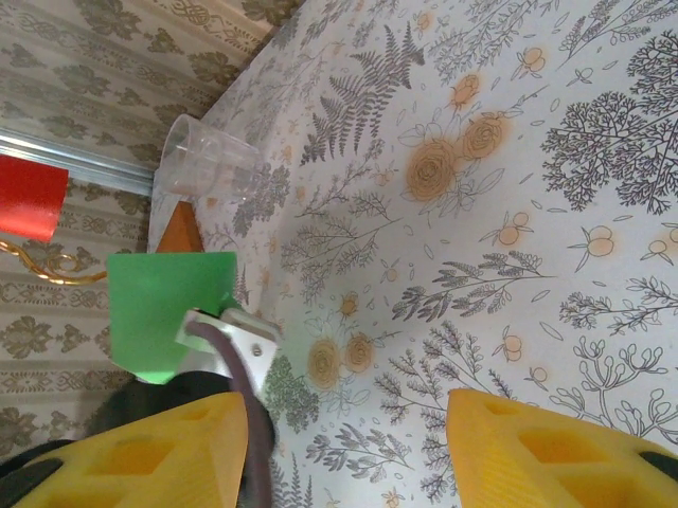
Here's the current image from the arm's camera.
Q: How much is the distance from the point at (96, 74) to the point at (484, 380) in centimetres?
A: 65.4 centimeters.
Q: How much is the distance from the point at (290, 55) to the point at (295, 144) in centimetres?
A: 11.7 centimeters.
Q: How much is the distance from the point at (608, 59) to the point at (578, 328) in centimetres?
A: 13.8 centimeters.
